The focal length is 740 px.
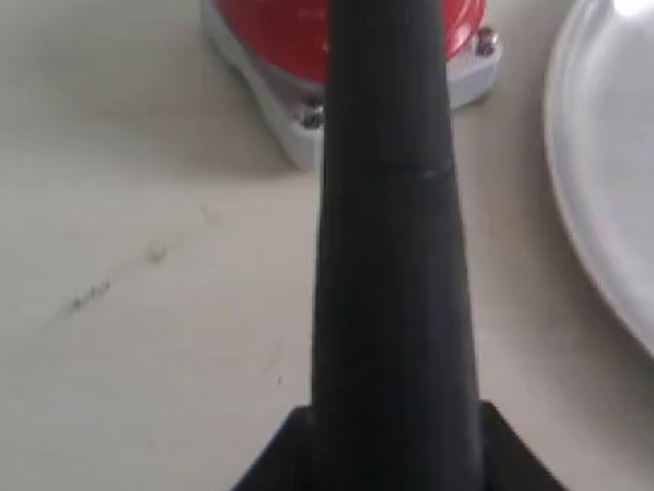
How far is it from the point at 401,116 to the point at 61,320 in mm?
181

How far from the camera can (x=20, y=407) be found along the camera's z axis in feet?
0.780

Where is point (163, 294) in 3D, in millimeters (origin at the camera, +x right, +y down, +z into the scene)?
(-55, 17, 255)

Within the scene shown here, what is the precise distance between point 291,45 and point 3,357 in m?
0.136

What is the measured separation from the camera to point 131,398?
23.9cm

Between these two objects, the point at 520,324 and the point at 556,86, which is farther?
the point at 556,86

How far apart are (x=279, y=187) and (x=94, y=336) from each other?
3.21 inches

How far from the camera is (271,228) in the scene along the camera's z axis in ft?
0.875

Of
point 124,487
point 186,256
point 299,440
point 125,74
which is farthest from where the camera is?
point 125,74

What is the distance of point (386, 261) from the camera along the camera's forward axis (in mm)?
94

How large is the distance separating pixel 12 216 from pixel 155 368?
0.077 meters

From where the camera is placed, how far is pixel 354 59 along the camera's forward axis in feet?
0.359

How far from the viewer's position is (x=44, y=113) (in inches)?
11.33

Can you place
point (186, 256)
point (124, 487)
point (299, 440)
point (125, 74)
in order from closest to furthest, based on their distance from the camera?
point (299, 440)
point (124, 487)
point (186, 256)
point (125, 74)

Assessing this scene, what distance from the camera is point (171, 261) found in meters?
0.260

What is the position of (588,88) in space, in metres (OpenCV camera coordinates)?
(0.104, -0.063, 0.291)

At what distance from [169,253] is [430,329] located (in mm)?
184

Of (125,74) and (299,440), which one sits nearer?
(299,440)

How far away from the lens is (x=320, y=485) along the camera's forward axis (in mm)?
86

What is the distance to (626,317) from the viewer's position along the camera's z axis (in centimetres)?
24.0

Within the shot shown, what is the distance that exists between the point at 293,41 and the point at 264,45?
0.034 ft

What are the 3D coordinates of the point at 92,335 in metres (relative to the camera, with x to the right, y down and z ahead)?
(-0.076, 0.029, 0.248)
